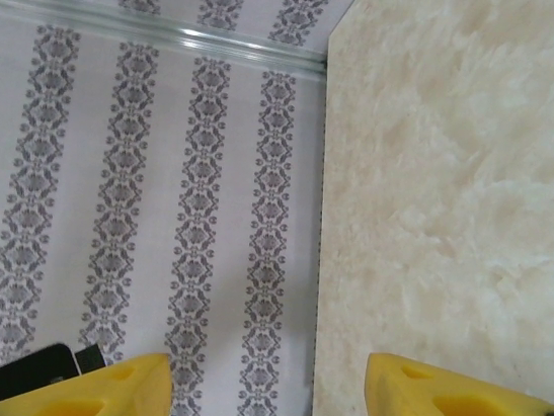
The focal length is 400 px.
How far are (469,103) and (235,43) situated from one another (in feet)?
1.688

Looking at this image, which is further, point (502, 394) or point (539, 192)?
point (539, 192)

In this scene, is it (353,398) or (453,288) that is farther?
(353,398)

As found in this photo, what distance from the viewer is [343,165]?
62.1 centimetres

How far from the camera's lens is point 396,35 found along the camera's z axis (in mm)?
512

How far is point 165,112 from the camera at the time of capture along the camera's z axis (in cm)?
72.2

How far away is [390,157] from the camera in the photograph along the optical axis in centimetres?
49.2

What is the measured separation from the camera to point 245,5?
2.230ft

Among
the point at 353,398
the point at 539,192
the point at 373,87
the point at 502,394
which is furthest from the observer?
the point at 373,87

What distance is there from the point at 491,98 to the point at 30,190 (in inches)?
25.71

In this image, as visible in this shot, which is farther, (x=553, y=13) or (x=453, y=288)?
(x=453, y=288)

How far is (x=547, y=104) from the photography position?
29.3cm

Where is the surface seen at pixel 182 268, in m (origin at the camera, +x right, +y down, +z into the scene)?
(-0.163, 0.105, 0.683)

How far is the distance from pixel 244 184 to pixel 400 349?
1.379 ft

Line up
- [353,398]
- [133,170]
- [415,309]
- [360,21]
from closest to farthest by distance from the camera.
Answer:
[415,309], [353,398], [360,21], [133,170]

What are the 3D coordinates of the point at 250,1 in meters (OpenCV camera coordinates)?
(-0.044, -0.344, 0.671)

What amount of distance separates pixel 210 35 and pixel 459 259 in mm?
606

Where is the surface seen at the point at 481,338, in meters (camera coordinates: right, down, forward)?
(0.166, 0.106, 0.321)

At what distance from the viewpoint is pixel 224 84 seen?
76.5 cm

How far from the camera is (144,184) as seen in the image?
68.9 centimetres

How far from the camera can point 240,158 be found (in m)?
0.749

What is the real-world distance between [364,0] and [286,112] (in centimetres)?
24.5

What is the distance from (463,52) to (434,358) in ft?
0.957
